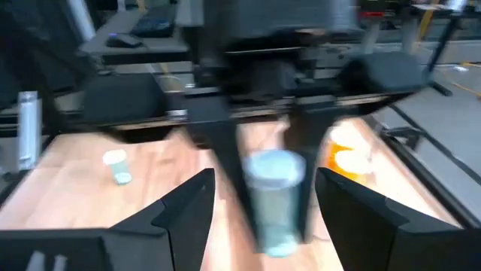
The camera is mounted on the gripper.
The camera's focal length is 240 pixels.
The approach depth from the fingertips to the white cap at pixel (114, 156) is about 27 cm.
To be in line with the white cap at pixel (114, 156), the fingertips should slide 23 cm to the left.
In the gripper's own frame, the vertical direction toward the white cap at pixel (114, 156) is down.
